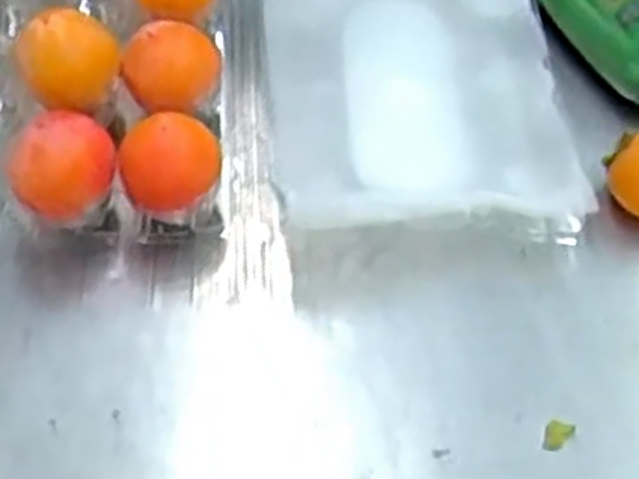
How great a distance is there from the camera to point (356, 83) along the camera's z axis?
0.53m

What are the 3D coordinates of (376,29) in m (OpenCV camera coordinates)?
(0.030, -0.112, 0.544)

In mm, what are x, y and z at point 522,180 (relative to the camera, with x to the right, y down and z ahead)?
(97, -29, 492)

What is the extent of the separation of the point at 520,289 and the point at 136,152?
188 mm

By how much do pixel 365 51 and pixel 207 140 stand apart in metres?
0.12

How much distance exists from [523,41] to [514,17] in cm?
1.5

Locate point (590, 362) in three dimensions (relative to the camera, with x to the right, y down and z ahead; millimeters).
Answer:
(120, 55, 456)

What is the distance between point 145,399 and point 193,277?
0.07 meters

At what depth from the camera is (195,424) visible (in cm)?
43.8

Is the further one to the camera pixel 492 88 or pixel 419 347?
pixel 492 88

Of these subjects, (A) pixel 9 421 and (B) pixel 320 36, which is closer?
(A) pixel 9 421

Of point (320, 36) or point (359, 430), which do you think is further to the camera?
point (320, 36)

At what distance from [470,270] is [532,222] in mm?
37

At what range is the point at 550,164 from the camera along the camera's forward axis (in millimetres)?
494

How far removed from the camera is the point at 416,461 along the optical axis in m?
0.43

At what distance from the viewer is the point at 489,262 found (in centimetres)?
48.8

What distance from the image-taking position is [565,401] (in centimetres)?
44.7

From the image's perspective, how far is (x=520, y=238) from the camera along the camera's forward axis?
1.581 feet

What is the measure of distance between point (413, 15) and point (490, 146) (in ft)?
0.29

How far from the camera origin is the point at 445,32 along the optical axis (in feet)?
1.76

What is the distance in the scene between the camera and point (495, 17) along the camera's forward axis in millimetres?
537
